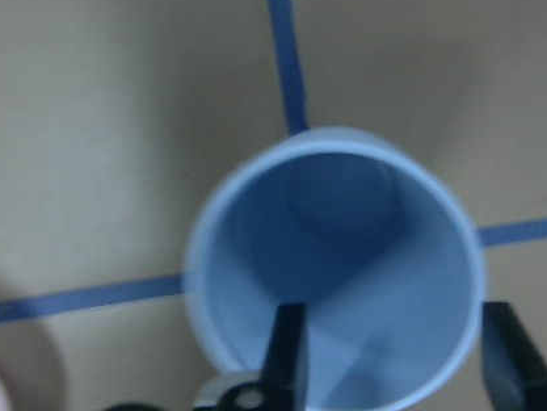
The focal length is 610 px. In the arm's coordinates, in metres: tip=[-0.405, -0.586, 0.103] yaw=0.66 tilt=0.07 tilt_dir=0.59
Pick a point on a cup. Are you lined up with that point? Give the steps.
Cup: at (332, 222)
Where the gripper would land: (357, 221)
Error right in the image ≈ -0.011 m
Error up in the image ≈ 0.001 m
Image right, in the arm's axes = (cos(yaw), sin(yaw)) = (cos(0.66), sin(0.66)) = (0.790, 0.613)
Image up, in the arm's axes = (-sin(yaw), cos(yaw)) = (-0.613, 0.790)
Move = error right × image right + error up × image up = -0.011 × (0.790, 0.613) + 0.001 × (-0.613, 0.790) = (-0.009, -0.006) m
New position = tip + move = (-0.405, -0.586) + (-0.009, -0.006) = (-0.414, -0.592) m
Length of the move = √((-0.009)² + (-0.006)²) = 0.011 m
Lined up (within 0.02 m)? 0.011 < 0.02, so yes
